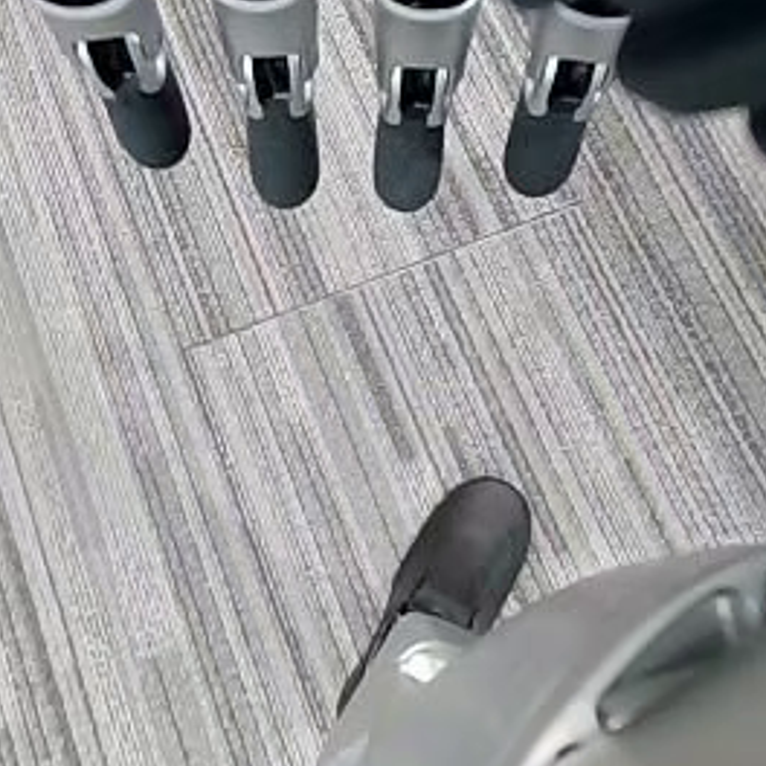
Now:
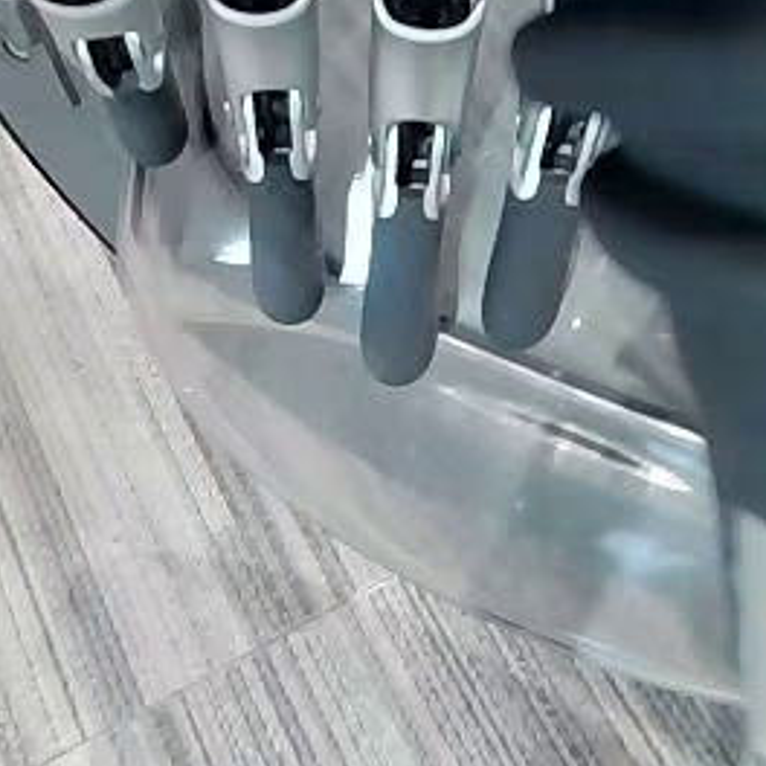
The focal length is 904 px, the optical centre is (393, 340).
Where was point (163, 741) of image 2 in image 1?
[343, 322]
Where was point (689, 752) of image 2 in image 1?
out of view
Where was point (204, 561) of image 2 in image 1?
hidden
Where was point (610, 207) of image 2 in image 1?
on the gripper
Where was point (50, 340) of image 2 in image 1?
out of view
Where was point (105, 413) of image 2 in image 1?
hidden
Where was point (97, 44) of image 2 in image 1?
on the gripper
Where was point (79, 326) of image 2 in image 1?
out of view
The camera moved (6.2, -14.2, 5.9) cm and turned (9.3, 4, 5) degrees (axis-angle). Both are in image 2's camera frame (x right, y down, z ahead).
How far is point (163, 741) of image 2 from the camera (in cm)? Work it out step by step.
Same point in image 1: (343, 322)
Lens distortion: small
Without the rotation = (343, 322) rotated by (-9.3, -4, -5) degrees = (284, 477)
Disparity in y = 477 - 741 = -264 px
Pixels from centre = 477 - 340 = 137 px
Depth = (focal length * move down - pixels from centre * move ahead) / disparity = (904 * (-14.2) - 137 * 5.9) / (-264) = (-12836.8 - 808.3) / (-264) = -13645.1 / (-264) = 51.7 cm
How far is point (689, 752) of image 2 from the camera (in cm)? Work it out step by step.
Same point in image 1: out of view, so can't triangulate
Depth by eye: about 53.1 cm
